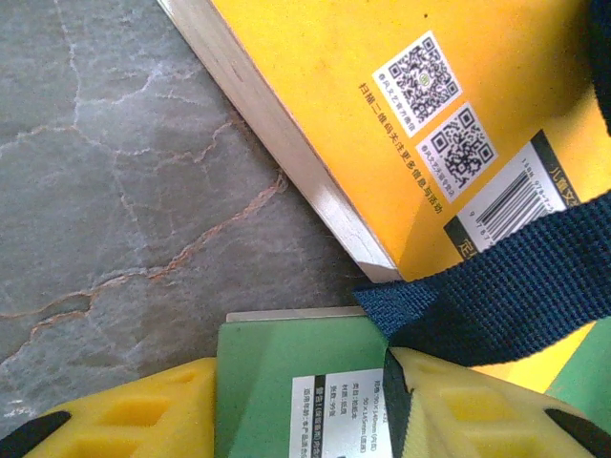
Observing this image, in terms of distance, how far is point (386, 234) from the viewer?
0.078 metres

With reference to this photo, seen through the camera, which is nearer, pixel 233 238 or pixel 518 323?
pixel 518 323

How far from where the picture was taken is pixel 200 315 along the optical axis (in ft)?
0.300

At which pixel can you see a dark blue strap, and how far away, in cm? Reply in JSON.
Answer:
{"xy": [506, 277], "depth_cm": 6.9}

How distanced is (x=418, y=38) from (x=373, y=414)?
0.086 meters

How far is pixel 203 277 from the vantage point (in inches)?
3.57

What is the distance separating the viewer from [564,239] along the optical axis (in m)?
0.064

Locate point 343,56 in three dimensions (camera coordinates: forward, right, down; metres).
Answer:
(0.072, 0.008, -0.033)

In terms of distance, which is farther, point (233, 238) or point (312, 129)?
point (233, 238)

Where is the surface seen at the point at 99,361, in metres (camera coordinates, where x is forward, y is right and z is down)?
(0.085, -0.046, 0.030)

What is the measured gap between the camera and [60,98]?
0.249 feet

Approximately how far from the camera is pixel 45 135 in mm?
76

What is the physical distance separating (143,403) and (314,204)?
55 millimetres

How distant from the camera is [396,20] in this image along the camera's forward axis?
0.248 feet

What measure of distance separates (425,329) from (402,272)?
1.4 cm

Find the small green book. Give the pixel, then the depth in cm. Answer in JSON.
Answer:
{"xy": [287, 383], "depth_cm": 8.3}

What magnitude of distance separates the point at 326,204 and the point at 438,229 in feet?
0.082

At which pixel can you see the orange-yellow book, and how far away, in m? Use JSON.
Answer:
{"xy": [401, 114], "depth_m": 0.078}

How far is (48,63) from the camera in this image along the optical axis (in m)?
0.074
